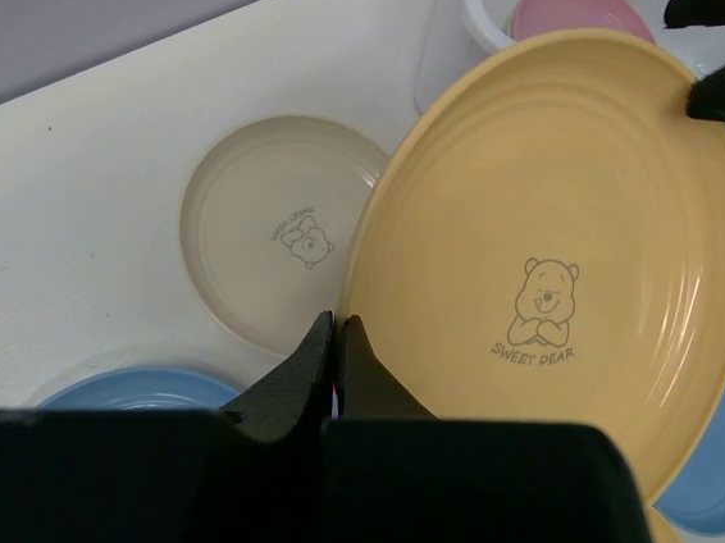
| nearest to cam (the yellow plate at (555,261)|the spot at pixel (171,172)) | yellow plate at (555,261) |
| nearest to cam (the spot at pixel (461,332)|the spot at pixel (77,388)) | spot at pixel (461,332) |
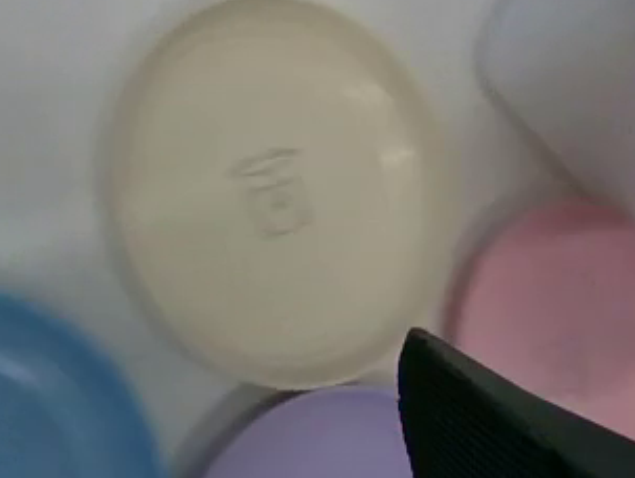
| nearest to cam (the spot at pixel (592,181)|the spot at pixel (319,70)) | spot at pixel (319,70) |
